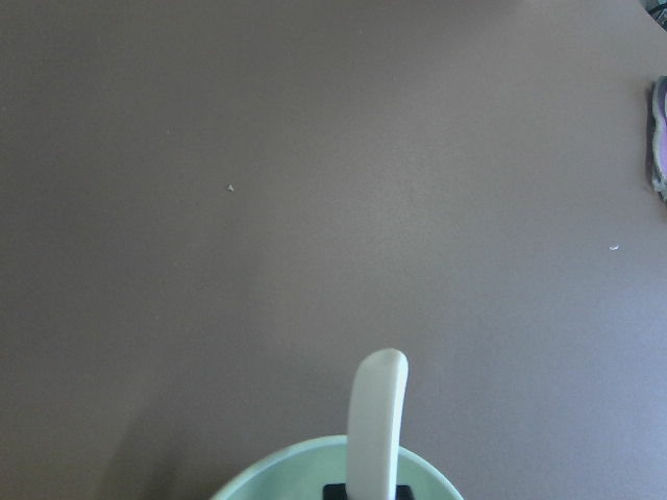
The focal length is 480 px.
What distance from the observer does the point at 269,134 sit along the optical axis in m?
0.274

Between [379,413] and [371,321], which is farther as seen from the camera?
[371,321]

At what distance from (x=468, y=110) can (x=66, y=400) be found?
0.973ft

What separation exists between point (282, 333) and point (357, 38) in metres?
0.201

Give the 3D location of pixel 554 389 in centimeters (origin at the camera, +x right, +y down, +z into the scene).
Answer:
(13.9, 8.6, 30.4)

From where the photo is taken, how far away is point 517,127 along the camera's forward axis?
356 millimetres

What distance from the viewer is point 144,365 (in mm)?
218

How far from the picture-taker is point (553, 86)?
1.268 ft

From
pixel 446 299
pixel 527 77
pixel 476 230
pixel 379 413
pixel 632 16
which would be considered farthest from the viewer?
pixel 632 16

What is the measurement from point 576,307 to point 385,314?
0.149m

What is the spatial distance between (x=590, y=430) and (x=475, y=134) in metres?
0.208

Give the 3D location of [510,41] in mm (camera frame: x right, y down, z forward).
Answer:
(138, -166, 380)

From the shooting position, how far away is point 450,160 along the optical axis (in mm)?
322

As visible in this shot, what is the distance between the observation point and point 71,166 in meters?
0.228

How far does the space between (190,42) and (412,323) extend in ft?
0.661

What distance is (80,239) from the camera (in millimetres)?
221

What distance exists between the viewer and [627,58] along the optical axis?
1.446 feet

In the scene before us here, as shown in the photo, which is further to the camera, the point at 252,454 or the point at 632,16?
the point at 632,16

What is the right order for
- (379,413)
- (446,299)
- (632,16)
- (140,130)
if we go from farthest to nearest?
(632,16) → (446,299) → (140,130) → (379,413)

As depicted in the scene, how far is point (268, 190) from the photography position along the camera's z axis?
26.5 centimetres

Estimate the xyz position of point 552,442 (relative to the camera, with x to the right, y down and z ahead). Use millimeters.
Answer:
(133, 115, 293)

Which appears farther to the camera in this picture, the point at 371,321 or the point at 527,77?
the point at 527,77

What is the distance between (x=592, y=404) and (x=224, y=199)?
0.869 feet
